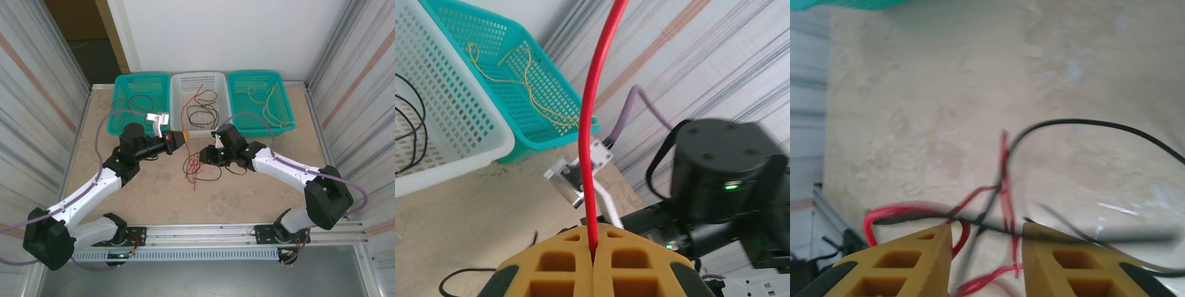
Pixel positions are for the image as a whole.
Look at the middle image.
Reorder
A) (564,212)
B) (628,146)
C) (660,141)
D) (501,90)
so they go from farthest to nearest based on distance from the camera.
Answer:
1. (628,146)
2. (660,141)
3. (501,90)
4. (564,212)

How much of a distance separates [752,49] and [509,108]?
0.602 metres

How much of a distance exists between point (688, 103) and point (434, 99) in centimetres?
60.3

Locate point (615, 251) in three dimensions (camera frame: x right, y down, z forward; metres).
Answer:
(0.008, 0.031, 0.071)

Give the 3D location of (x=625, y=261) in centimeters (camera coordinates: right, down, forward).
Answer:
(1.1, 3.5, 7.3)

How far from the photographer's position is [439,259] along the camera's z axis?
0.285 meters

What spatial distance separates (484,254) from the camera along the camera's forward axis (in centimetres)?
32.3

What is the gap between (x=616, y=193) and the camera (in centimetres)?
64.4

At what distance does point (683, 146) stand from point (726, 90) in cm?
56.7

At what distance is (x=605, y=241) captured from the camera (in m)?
0.075

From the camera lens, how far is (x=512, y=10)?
0.688m

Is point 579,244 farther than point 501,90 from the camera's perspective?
No

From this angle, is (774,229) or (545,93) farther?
(545,93)

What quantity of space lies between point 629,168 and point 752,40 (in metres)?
0.470

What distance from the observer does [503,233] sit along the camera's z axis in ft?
1.181

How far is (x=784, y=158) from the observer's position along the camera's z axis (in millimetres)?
152

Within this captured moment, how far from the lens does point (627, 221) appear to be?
0.689 ft
